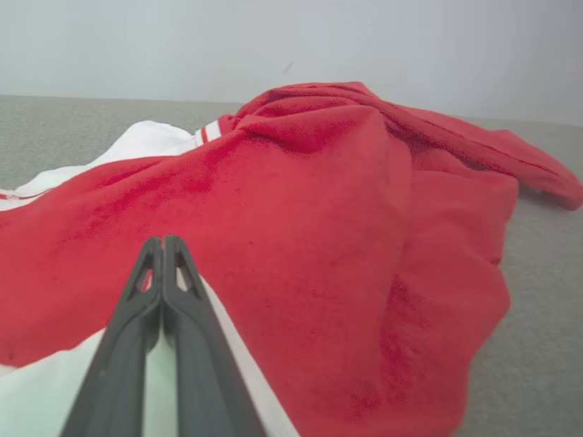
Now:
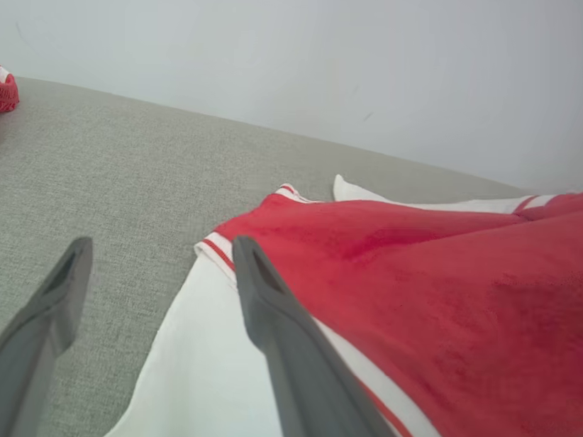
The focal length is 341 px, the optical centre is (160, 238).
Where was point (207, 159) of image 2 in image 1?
[86, 160]
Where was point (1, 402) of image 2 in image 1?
on the gripper
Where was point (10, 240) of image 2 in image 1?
out of view
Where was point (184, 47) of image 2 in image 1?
[67, 24]
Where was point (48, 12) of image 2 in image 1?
out of view
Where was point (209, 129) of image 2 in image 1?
[95, 118]
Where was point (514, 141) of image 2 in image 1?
[440, 65]
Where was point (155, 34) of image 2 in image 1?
[29, 14]
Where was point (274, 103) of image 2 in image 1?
[183, 69]
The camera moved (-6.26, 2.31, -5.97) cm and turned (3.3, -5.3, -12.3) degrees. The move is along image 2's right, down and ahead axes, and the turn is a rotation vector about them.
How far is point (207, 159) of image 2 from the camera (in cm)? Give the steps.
Match in image 1: (86, 160)
Lens distortion: small
Corrected for the turn = (86, 160) rotated by (-3.3, 5.3, 12.3) degrees = (135, 171)
Disparity in x = 135 - 207 = -72 px
Pixels from centre = 135 - 160 = -25 px
Depth = (focal length * move right - pixels from centre * move ahead) / disparity = (341 * (-6.26) - (-25) * (-5.97)) / (-72) = (-2134.66 - 149.25) / (-72) = -2283.91 / (-72) = 31.7 cm
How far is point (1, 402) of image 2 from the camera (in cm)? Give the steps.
Match in image 1: it moves with the camera, so can't triangulate
Estimated depth: about 6.2 cm
